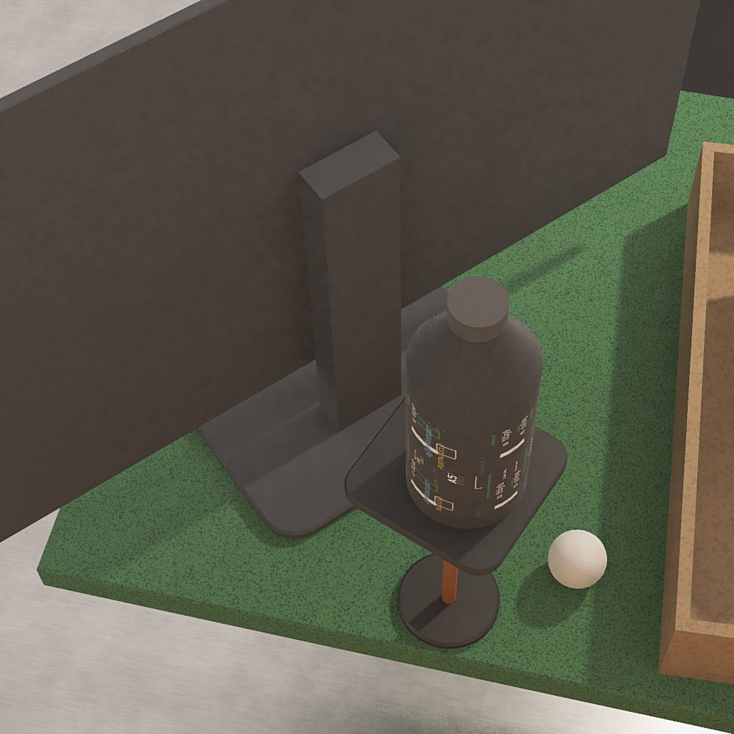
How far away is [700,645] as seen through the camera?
0.972 m

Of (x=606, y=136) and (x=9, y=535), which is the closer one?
(x=9, y=535)

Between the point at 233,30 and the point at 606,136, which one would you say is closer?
the point at 233,30

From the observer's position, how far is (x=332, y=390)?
107.2 centimetres

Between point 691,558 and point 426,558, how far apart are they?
0.184 metres

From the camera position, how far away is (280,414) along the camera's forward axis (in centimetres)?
112.2

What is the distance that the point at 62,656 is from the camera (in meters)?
1.886

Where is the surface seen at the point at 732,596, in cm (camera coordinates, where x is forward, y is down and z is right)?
(104.6, 15.6, 24.9)

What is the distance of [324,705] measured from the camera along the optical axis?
6.058ft

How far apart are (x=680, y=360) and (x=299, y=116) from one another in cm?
40.8

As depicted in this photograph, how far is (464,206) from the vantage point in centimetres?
104.0

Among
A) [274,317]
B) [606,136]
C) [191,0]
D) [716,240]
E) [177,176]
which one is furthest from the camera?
[191,0]

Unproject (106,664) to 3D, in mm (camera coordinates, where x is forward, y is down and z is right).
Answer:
(1880, 364, -319)

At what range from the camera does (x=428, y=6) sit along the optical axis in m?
0.857

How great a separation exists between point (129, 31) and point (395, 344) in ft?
5.009

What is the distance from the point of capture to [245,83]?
0.812m

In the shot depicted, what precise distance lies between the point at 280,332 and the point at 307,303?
0.027 metres
